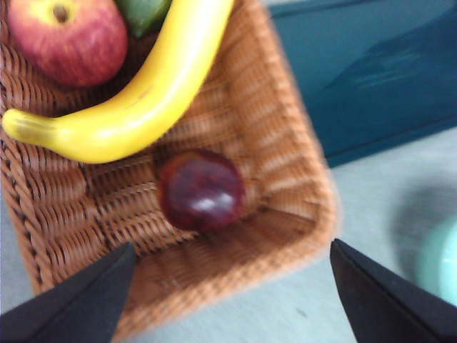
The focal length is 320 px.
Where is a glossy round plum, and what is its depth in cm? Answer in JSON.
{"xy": [201, 190], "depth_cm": 19.9}
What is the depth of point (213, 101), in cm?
27.5
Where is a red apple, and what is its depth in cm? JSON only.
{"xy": [68, 36], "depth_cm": 19.6}
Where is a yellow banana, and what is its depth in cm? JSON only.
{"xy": [143, 93], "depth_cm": 22.3}
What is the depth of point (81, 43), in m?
0.199
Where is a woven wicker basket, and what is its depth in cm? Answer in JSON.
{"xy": [285, 143], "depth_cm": 24.2}
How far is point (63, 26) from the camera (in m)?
0.196
